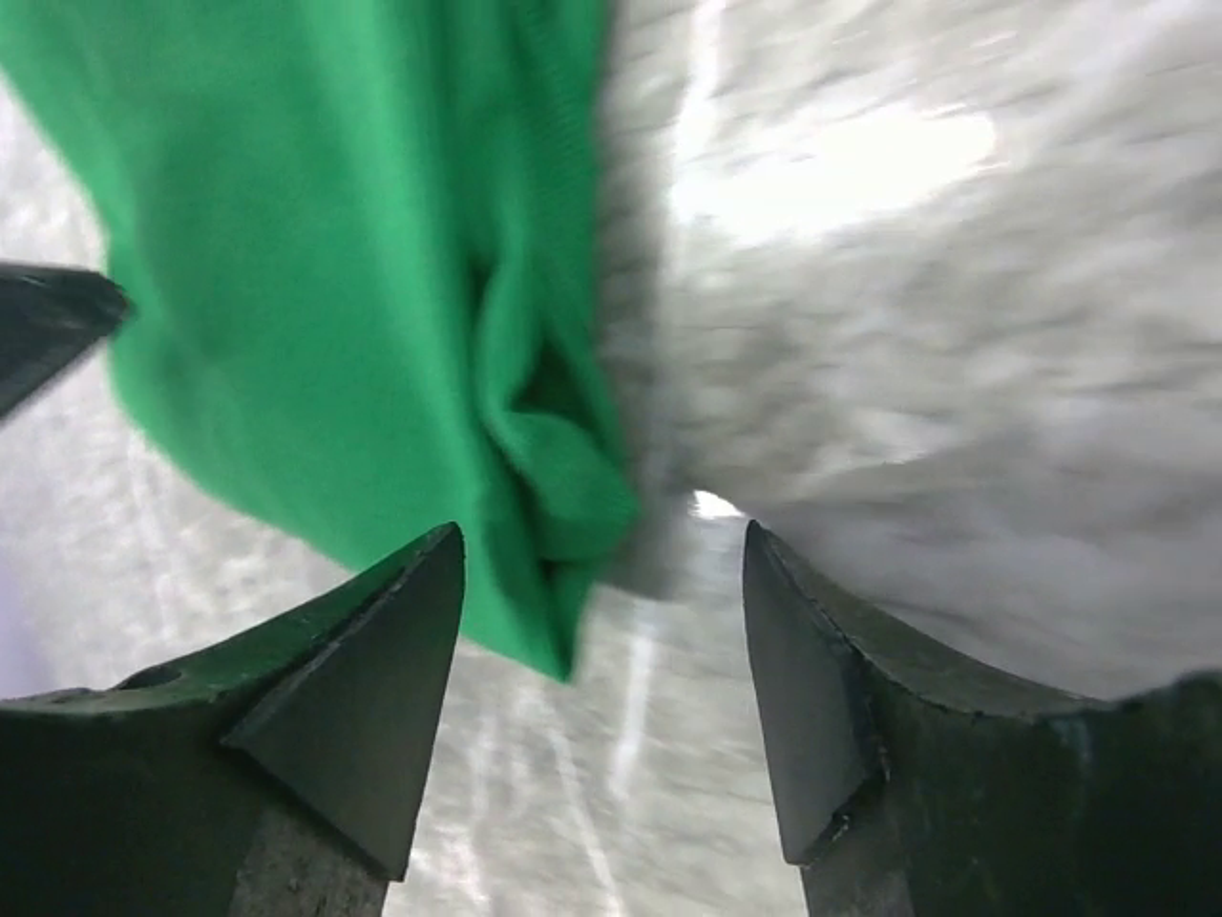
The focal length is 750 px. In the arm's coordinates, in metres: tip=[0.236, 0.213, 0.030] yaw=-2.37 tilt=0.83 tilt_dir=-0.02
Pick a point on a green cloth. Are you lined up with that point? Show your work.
Green cloth: pixel (340, 190)
Going straight down, the gripper lands at: (599, 548)
Error right in the picture ~ -0.077 m
Error up in the picture ~ 0.068 m
Picture right, in the arm's axes = (cos(yaw), sin(yaw)) = (cos(-2.37), sin(-2.37)) = (-0.717, -0.697)
Picture up, in the arm's axes = (-sin(yaw), cos(yaw)) = (0.697, -0.717)
Move = error right * picture right + error up * picture up = -0.077 * (-0.717, -0.697) + 0.068 * (0.697, -0.717) = (0.103, 0.005) m
New position = tip + move = (0.236, 0.213) + (0.103, 0.005) = (0.339, 0.218) m
Distance to move = sqrt(0.103**2 + 0.005**2) = 0.103 m
Lined up (within 0.02 m)? 0.103 >= 0.02, so no
